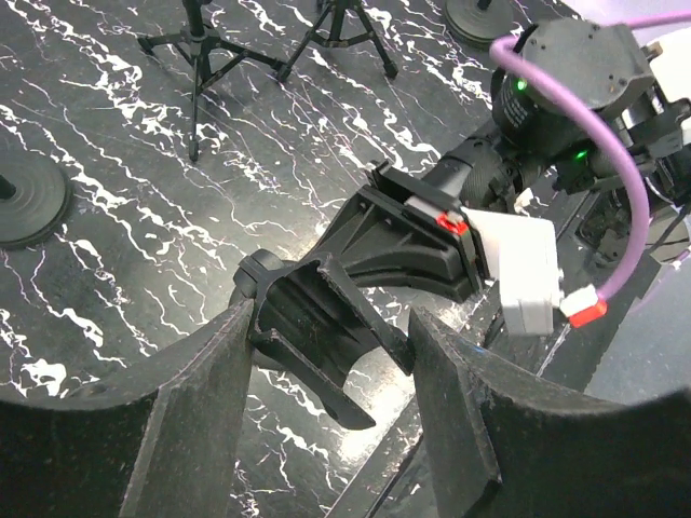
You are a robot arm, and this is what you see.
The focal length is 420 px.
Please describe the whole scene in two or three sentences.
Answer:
Two dark gripper jaws extend from the bottom of the view towards a black mechanical part with a curved, open end. To the right, a robotic arm with small green lights is connected to a thick purple cable, near a white component with red details. Black tripods and round black bases stand on a dark, white-veined surface in the background.
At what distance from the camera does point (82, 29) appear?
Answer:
20.4 in
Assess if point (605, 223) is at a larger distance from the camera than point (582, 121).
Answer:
yep
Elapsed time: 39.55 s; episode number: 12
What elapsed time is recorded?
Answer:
The recorded elapsed time is 39.55 s.
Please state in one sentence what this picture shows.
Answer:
The picture shows the dark jaws of a gripper around a black, open-ended part of a robotic device, above a black surface with white marble-like veins.
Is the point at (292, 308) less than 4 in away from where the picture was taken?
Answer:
nope
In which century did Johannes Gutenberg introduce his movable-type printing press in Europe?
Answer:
Johannes Gutenberg introduced his movable-type printing press in the fifteenth century.
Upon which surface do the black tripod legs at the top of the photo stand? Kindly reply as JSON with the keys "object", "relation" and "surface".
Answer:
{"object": "black tripod legs", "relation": "on", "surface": "black surface with white marble-like veins"}
